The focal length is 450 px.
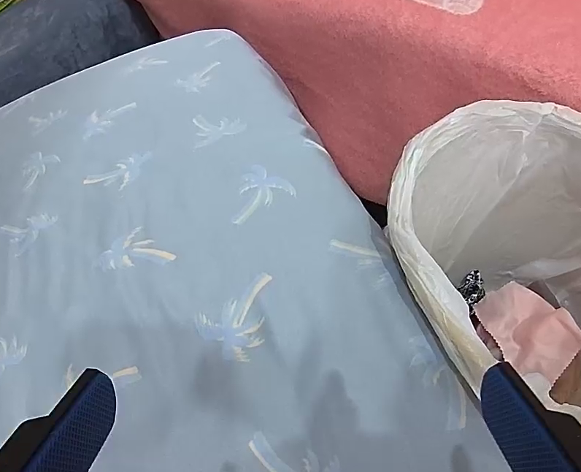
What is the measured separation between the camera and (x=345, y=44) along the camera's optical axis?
41.3 centimetres

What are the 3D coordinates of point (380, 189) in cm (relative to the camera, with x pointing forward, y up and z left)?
(49.1, 5.2, -10.0)

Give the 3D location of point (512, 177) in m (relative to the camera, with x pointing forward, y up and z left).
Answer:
(0.335, 0.048, -0.182)

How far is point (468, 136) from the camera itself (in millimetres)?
300

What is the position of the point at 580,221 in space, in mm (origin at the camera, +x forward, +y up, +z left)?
(338, 13, -256)

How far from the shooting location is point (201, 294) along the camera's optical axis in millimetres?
251

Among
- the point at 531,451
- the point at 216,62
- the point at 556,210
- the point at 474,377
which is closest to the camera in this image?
the point at 531,451

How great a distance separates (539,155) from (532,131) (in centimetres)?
2.5

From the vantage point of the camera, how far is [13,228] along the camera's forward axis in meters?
0.308

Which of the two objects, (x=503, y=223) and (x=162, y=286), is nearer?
(x=162, y=286)

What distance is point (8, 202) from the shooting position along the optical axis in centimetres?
32.9

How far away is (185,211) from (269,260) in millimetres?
73

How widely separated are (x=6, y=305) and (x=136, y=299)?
0.105m

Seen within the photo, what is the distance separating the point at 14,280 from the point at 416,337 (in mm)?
268

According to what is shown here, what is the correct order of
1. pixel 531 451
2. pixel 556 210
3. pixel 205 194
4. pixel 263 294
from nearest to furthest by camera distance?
pixel 531 451 < pixel 263 294 < pixel 205 194 < pixel 556 210

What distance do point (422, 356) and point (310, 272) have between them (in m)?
0.079

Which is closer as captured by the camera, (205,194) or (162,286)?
(162,286)

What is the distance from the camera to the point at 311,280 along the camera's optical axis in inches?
9.76

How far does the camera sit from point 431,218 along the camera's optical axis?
0.328 meters

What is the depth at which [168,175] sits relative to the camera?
1.046 ft

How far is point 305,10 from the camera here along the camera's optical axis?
1.379 ft

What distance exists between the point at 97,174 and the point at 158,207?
0.076 metres

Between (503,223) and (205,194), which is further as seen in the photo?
(503,223)
